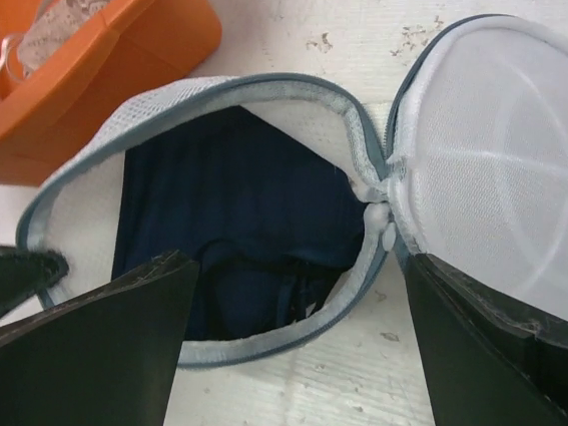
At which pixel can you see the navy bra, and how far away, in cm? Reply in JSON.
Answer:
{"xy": [231, 192], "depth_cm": 21.7}

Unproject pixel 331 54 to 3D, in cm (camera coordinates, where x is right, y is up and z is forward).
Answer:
(3.4, 11.4, 30.9)

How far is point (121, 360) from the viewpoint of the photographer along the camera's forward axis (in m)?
0.096

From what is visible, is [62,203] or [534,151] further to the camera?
[62,203]

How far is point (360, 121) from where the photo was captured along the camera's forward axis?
17.9cm

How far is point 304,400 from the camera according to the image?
0.885ft

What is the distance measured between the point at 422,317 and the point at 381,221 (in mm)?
52

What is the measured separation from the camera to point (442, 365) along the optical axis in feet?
0.368

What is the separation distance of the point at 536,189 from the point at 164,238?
0.177 m

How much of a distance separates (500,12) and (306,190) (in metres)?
0.179

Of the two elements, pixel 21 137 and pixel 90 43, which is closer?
pixel 90 43

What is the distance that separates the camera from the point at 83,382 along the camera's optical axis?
3.14 inches

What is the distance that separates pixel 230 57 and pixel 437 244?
0.250 metres

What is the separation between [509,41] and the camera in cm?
18.8

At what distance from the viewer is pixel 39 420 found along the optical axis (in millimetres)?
68

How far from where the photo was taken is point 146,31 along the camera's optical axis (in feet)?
0.930

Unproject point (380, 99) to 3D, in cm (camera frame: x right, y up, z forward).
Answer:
(6.4, 7.5, 28.5)
